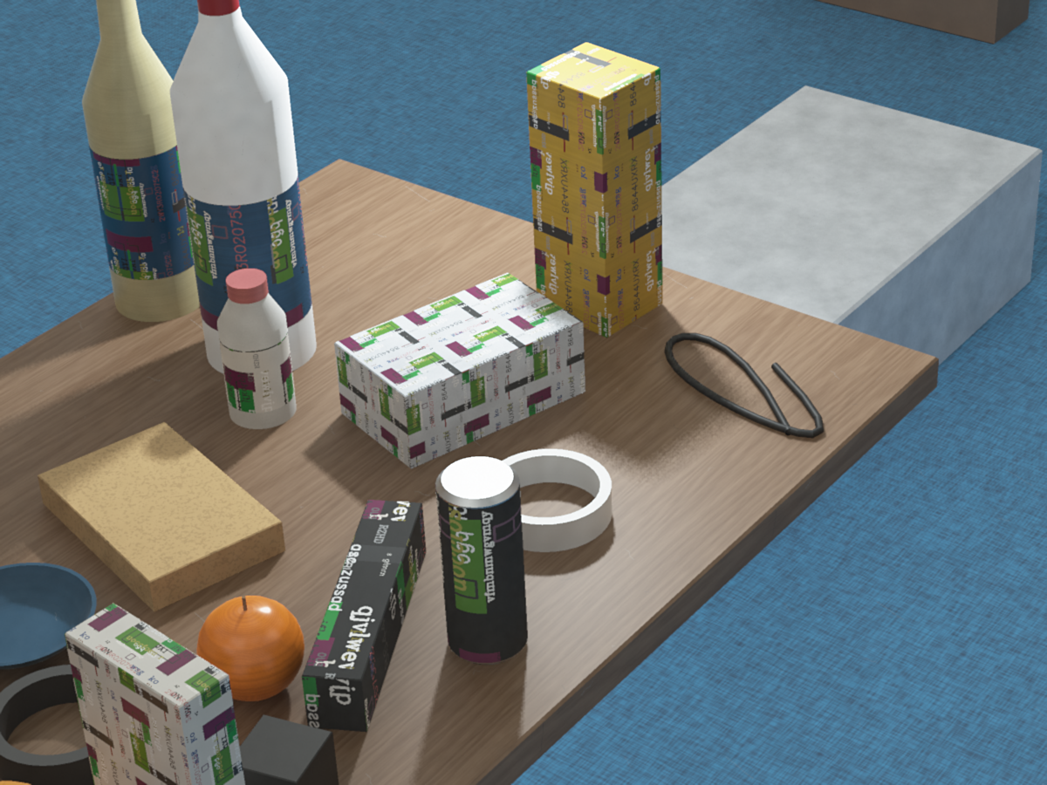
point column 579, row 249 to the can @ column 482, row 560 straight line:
0.4 m
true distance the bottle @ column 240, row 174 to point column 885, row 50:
2.4 m
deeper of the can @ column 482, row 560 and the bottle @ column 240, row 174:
the bottle
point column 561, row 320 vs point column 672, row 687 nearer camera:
point column 561, row 320
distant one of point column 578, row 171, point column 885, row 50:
point column 885, row 50
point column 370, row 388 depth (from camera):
1.7 m
